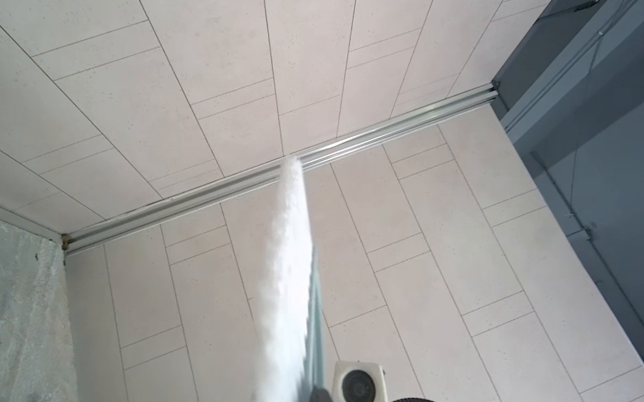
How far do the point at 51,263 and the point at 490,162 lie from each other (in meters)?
0.899

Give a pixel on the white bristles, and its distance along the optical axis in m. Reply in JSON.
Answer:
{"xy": [288, 267], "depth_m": 0.096}

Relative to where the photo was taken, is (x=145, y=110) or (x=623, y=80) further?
(x=623, y=80)

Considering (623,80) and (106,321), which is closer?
(106,321)

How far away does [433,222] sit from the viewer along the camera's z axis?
31.31 inches

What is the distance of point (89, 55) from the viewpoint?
0.389 meters

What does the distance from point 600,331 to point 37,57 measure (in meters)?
1.000

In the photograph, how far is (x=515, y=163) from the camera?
85.6 cm

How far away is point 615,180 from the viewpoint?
225.1 centimetres

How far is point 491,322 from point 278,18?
0.644m

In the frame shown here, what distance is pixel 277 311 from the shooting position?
8.5 cm

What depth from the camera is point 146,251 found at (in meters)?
0.736

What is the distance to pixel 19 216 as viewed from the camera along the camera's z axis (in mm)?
540

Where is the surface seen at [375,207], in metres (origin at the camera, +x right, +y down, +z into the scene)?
(0.107, 0.013, 0.793)

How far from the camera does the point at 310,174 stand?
0.802 m

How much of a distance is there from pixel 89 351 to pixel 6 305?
0.768 ft

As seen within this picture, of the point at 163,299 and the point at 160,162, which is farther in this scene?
the point at 163,299

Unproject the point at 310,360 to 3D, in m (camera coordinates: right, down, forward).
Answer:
(-0.004, 0.037, 0.093)
